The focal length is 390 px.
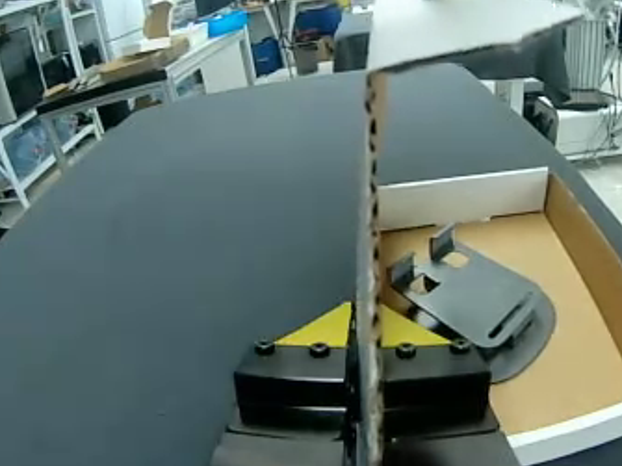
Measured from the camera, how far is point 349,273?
282 millimetres

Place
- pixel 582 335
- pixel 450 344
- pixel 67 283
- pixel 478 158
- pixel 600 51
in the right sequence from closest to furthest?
pixel 450 344, pixel 582 335, pixel 67 283, pixel 478 158, pixel 600 51

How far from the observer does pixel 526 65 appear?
1.027 meters

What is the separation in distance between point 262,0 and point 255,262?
13.665 feet

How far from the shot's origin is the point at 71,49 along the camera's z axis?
2602mm

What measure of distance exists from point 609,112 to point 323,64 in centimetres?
291.4

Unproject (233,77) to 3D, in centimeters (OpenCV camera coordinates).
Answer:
(-75.4, -141.4, 337.9)

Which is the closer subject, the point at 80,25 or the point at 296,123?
the point at 296,123

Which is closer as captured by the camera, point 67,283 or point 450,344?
point 450,344

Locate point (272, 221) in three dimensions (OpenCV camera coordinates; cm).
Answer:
(-3.5, -1.0, 35.4)

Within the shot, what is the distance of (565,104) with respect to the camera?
133.9cm

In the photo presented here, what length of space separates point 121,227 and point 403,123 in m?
0.360

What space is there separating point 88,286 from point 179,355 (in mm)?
142

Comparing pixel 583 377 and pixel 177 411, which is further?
pixel 177 411

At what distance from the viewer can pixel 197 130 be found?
582 mm

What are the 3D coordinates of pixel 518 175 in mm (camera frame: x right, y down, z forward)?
(160, -41, 270)

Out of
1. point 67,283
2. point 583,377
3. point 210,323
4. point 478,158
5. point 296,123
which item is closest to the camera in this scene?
point 583,377

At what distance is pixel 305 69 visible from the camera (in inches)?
143.51

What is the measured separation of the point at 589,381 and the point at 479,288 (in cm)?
9.0

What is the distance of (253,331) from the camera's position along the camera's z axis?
0.255 metres

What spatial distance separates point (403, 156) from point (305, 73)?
11.599 feet

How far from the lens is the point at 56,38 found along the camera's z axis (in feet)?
8.510

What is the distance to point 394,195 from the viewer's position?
29.1 cm
